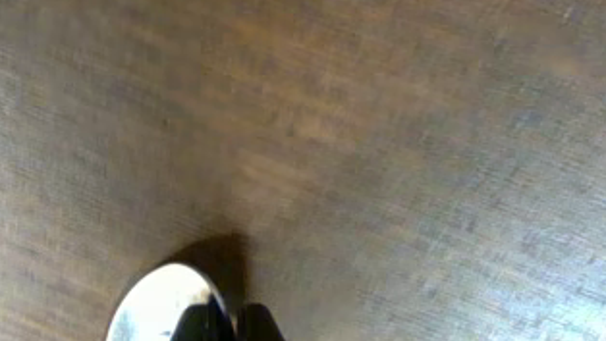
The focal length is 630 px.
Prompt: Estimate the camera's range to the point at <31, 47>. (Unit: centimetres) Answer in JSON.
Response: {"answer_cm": 8.6}

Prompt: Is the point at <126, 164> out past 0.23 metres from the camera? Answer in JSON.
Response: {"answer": false}

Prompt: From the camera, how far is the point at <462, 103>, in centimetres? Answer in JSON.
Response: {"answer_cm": 8.6}

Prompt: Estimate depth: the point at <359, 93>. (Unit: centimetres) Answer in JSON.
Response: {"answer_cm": 8.6}

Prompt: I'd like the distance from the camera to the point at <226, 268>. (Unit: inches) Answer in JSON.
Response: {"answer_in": 3.9}

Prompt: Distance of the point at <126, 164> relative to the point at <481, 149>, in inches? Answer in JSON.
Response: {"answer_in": 2.0}

